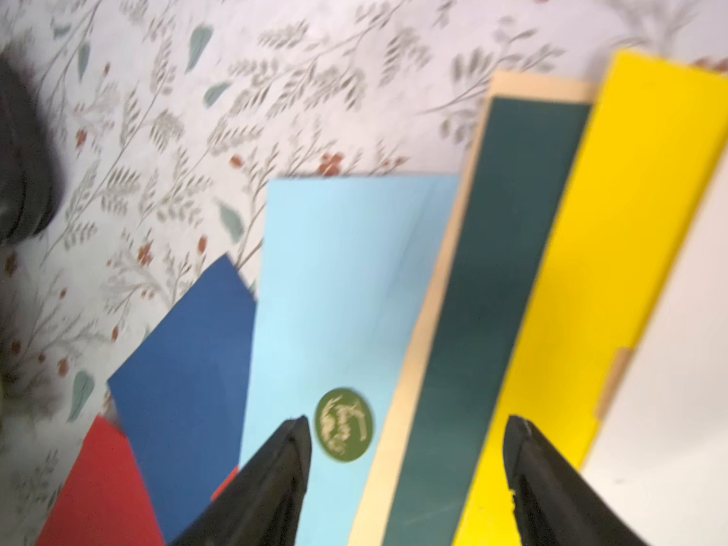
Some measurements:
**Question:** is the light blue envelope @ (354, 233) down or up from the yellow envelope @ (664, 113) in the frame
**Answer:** Down.

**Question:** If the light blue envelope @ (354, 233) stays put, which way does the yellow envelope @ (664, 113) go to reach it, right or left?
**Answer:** Left.

